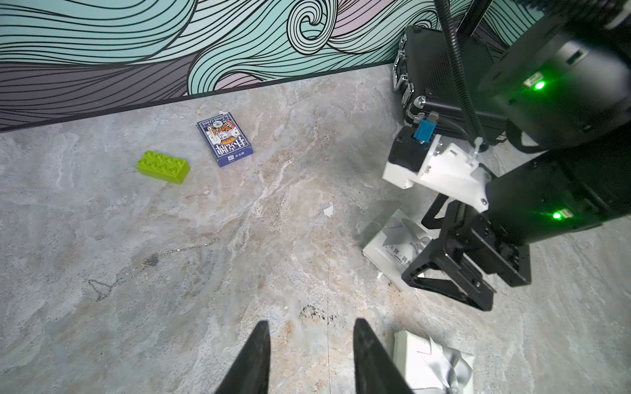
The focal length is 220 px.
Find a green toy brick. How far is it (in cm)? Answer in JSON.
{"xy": [163, 166], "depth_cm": 33.0}
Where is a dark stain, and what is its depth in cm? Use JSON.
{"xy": [314, 312], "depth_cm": 27.4}
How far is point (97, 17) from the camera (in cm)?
33.3
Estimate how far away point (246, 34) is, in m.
0.43
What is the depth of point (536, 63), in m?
0.12
